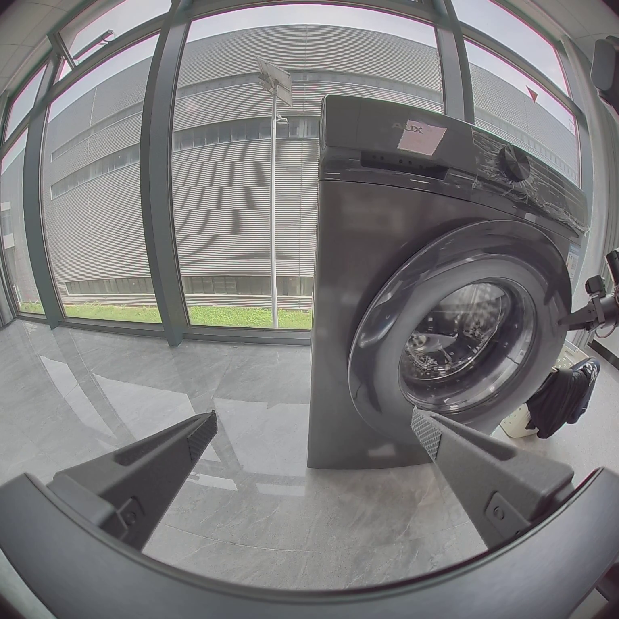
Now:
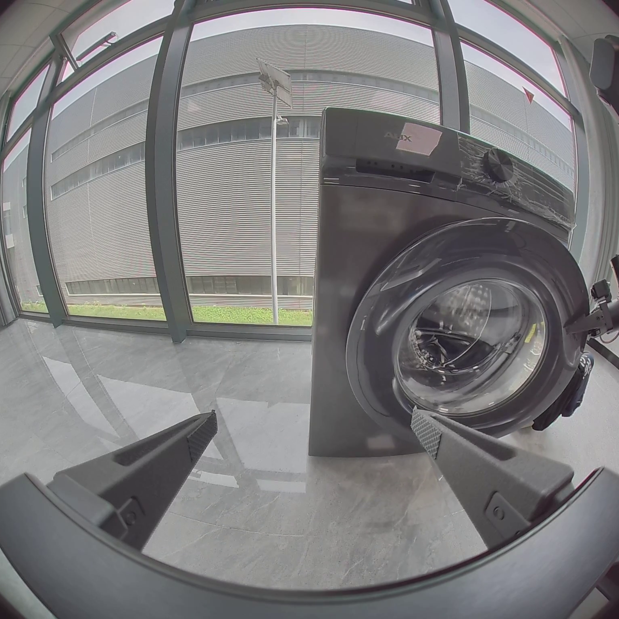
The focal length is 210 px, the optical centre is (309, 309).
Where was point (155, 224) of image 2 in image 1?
[152, 224]
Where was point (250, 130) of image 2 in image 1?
[249, 130]
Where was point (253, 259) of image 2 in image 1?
[252, 259]
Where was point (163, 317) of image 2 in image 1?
[159, 319]
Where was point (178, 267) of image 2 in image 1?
[173, 268]
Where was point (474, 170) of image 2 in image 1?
[490, 168]
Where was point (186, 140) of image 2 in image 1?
[186, 140]
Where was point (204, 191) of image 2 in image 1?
[202, 191]
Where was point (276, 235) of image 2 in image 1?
[276, 235]
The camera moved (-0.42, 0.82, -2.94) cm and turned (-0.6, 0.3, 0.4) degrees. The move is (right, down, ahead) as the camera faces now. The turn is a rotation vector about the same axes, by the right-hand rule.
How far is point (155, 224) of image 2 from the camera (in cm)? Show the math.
Same point in image 1: (152, 224)
Lens distortion: too large to triangulate
Estimated depth ≈ 84.9 cm
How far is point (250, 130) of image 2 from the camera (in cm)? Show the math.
Same point in image 1: (249, 130)
Lens distortion: too large to triangulate
Estimated depth ≈ 80.4 cm
